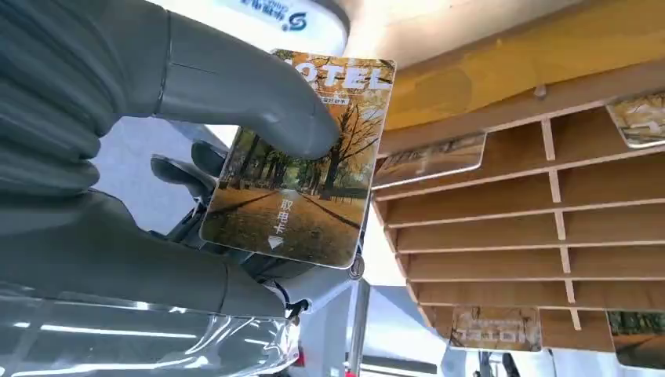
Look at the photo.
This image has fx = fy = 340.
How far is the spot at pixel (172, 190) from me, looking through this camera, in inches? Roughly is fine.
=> 89 in.
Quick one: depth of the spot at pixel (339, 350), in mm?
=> 1427 mm.
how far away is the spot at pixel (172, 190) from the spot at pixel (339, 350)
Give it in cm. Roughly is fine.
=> 155 cm.
